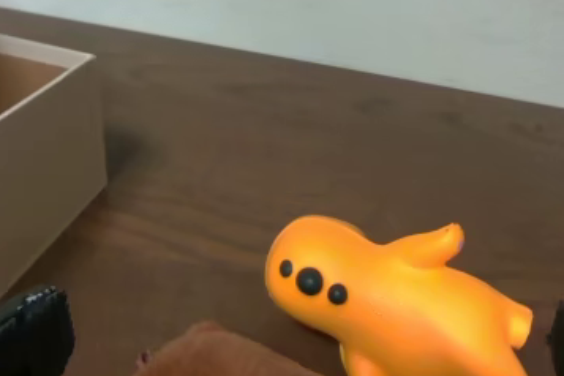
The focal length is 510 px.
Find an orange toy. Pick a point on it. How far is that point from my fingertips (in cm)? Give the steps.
Where the fingertips would meet: at (305, 333), depth ≈ 9.5 cm
Orange toy: at (425, 326), depth ≈ 23.6 cm
Ahead = object depth − fingertip depth = 23.6 − 9.5 = 14.1 cm
Right of the fingertips ≈ 5.5 cm
Down from the fingertips ≈ 4.9 cm
Straight-line distance = √(ahead² + right² + down²) = √(14.1² + 5.5² + 4.9²) = 15.9 cm
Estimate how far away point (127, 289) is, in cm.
30.5
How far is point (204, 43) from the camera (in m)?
0.628
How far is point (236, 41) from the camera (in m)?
0.621
